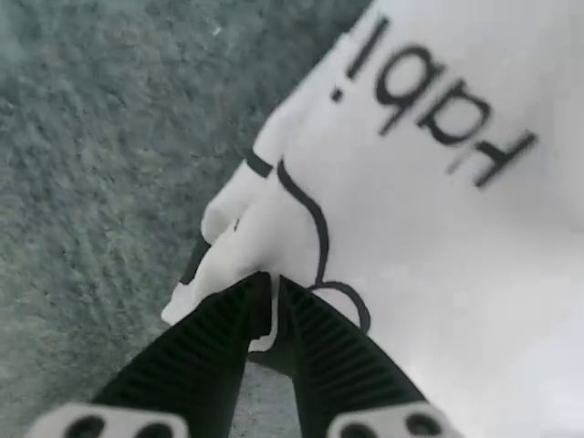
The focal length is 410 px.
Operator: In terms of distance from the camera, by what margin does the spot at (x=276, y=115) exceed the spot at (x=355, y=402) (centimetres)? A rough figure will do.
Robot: 5
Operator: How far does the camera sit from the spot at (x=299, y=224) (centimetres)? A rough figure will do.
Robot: 13
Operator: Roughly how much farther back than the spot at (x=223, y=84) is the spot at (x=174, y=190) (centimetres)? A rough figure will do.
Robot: 2
